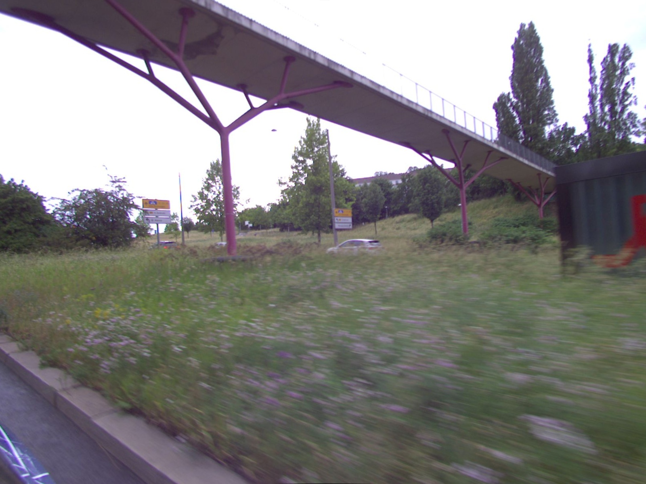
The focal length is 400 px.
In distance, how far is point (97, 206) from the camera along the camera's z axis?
25461 mm

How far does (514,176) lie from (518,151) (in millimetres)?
6716

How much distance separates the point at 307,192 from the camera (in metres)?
38.8

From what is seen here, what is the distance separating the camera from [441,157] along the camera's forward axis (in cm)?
2977

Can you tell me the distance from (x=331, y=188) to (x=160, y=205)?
15.5 m

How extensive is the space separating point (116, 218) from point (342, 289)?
2397cm

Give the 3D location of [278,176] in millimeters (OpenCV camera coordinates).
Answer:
(-4265, -6098, 38843)

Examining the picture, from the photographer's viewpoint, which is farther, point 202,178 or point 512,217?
point 202,178

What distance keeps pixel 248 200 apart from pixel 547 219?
3644cm

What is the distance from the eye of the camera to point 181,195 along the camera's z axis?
182 feet

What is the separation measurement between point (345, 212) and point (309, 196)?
478 cm

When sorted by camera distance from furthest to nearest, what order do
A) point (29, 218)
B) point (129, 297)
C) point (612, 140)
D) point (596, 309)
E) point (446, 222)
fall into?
point (446, 222)
point (612, 140)
point (29, 218)
point (129, 297)
point (596, 309)

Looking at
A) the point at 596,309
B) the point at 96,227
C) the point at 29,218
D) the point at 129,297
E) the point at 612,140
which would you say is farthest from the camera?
the point at 612,140

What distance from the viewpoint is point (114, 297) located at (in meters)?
7.96

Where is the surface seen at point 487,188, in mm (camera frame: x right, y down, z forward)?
(28134, -8806, 68549)

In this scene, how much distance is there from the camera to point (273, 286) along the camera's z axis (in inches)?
281

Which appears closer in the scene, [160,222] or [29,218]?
[29,218]

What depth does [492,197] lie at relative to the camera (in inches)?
2657

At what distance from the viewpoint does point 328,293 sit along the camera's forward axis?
20.5 ft

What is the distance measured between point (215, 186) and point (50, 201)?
1102 inches

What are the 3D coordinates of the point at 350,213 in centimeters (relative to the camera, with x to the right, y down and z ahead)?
(247, -249, 3616)

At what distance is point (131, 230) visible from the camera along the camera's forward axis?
28358mm

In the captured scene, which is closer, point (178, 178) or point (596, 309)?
point (596, 309)
